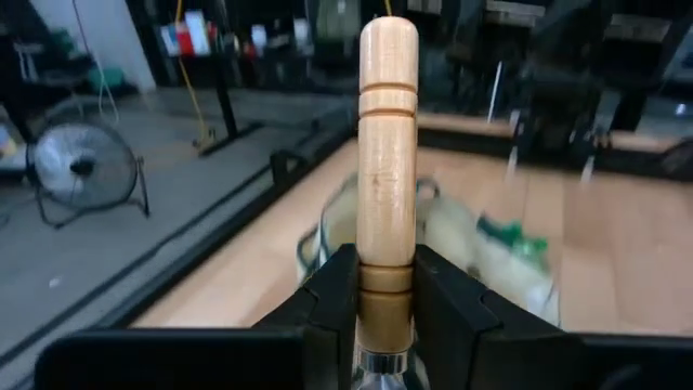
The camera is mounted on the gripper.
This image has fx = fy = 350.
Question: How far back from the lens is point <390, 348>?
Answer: 9 centimetres

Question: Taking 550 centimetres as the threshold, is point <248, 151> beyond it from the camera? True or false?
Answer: False

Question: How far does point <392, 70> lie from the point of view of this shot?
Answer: 10 centimetres

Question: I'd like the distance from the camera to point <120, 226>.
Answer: 202 centimetres

